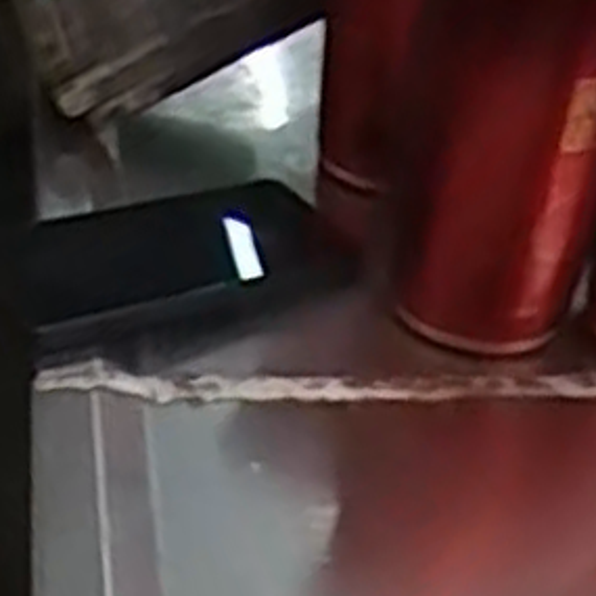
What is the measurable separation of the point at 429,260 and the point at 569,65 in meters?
0.110

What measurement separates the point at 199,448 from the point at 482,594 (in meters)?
0.153

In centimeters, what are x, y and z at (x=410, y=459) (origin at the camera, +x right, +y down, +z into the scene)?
(4.7, 6.7, 59.1)

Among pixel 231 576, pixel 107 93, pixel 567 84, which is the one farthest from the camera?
pixel 107 93

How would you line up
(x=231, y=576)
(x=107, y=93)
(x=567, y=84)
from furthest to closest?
(x=107, y=93) > (x=231, y=576) > (x=567, y=84)

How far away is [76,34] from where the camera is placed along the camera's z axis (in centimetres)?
74.6

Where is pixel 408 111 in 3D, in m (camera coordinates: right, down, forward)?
(0.048, -0.081, 0.628)

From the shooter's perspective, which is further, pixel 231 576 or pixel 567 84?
pixel 231 576

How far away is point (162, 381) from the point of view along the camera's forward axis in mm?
550

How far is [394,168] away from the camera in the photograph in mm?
650

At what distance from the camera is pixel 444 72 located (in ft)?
1.961

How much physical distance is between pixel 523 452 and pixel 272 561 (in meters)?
0.115

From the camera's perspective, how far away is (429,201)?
2.034 feet

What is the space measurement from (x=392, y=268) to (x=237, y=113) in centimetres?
20.0

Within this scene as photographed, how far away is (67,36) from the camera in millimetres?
742

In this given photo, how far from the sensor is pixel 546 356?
1.994ft

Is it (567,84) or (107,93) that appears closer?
(567,84)

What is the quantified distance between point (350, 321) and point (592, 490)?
126mm

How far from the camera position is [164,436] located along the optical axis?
21.62 inches

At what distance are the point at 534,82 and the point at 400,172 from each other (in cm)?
10.4

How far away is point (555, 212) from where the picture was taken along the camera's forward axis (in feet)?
1.869

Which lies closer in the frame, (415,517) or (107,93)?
(415,517)

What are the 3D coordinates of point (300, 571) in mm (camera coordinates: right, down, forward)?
(1, 117, 603)
